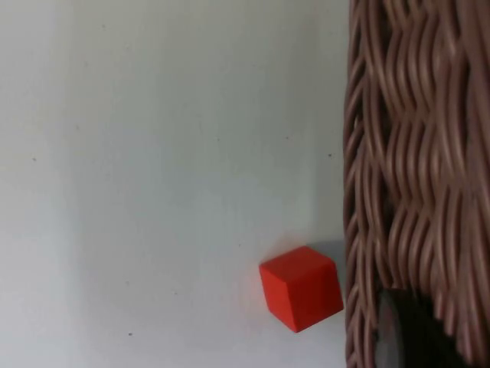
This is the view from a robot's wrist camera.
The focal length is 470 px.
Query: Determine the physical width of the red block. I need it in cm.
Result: 4.1 cm
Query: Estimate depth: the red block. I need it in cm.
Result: 22.9 cm
